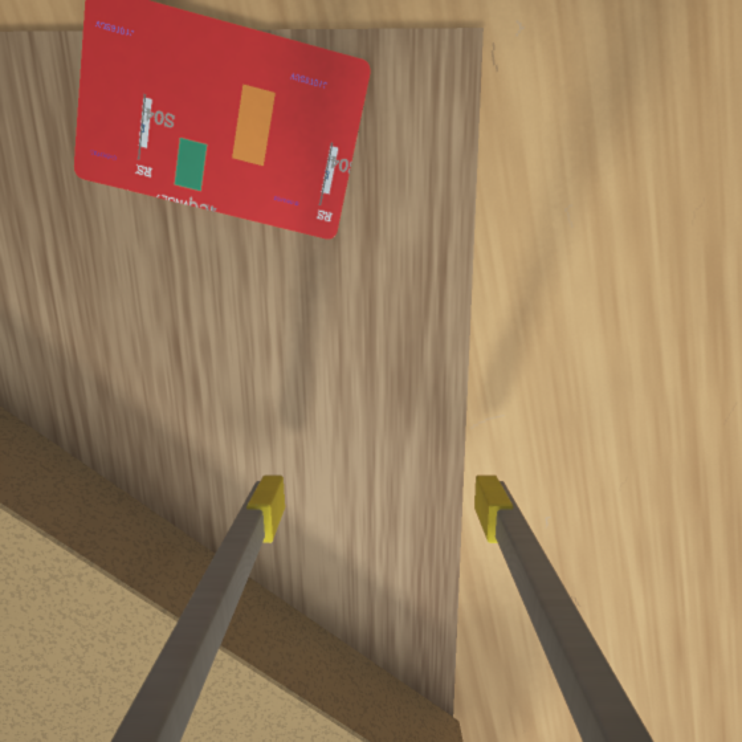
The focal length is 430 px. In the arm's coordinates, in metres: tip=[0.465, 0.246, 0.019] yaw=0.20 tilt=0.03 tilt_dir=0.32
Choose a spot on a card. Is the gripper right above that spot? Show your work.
Card: pixel (216, 115)
Spot straight below the gripper: (377, 465)
Gap right in the image: about -0.050 m
Gap up in the image: about 0.119 m
Image right, in the arm's axes = (cos(yaw), sin(yaw)) = (cos(0.20), sin(0.20)) = (0.980, 0.199)
Image up, in the arm's axes = (-sin(yaw), cos(yaw)) = (-0.199, 0.980)
Move = gap right * image right + gap up * image up = -0.050 * (0.980, 0.199) + 0.119 * (-0.199, 0.980) = (-0.073, 0.107) m
Goal = tip + move = (0.465, 0.246) + (-0.073, 0.107) = (0.392, 0.353) m
Distance to move = sqrt((-0.073)^2 + 0.107^2) = 0.130 m
Lined up (within 0.02 m)? 0.130 >= 0.02, so no
